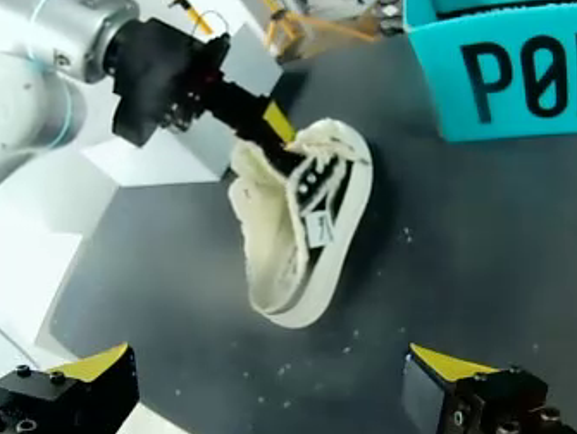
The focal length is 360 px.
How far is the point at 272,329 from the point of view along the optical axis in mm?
380

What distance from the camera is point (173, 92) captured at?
0.959 ft

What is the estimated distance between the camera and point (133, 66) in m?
0.27

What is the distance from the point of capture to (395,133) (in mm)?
451

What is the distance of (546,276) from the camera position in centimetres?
25.7

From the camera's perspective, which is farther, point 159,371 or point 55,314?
point 55,314

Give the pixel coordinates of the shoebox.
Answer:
(572, 59)

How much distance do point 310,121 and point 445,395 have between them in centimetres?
52.0

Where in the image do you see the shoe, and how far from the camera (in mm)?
(297, 223), 341 mm

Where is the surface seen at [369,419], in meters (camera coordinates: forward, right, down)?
(0.274, 0.072, 0.173)

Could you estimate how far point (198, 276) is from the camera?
49.4 centimetres

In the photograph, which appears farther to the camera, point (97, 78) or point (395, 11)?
point (395, 11)

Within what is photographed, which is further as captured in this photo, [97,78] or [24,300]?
[24,300]

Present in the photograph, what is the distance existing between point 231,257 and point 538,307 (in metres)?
0.37

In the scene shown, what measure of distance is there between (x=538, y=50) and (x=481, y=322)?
0.825 ft

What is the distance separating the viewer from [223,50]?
29.5 cm

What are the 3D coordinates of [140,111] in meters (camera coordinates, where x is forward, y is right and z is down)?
(0.273, -0.121, -0.088)

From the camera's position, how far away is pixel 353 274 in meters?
0.37

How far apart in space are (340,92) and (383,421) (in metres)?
0.48
